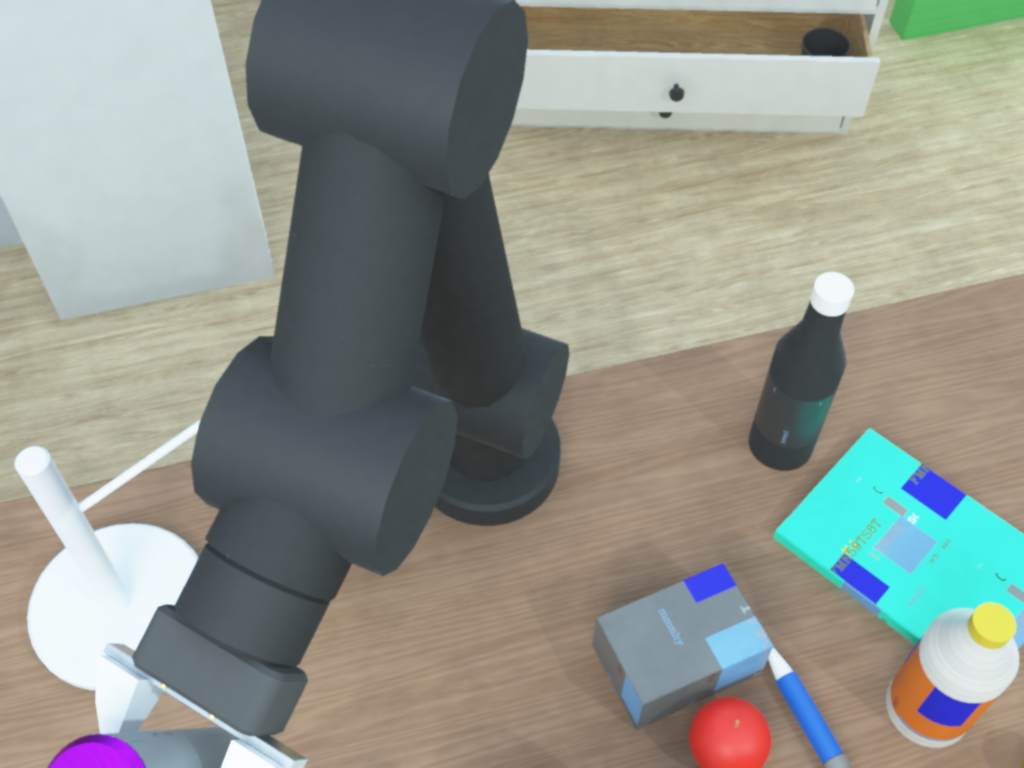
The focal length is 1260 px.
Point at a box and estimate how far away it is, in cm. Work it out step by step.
Pixel: (680, 645)
Edges: (609, 677), (752, 611)
Size in the image = √((752 - 609)² + (677 - 611)²) = 157 px
Real size ≈ 12.7 cm
Distance = focal length × real size / size in the image = 1260 × 12.7 / 157 = 101.9 cm
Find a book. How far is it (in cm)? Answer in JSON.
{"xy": [906, 540], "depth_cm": 109.8}
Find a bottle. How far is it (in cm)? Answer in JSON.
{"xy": [954, 674], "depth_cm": 91.2}
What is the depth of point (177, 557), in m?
1.085
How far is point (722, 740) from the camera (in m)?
0.955
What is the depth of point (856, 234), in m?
2.303
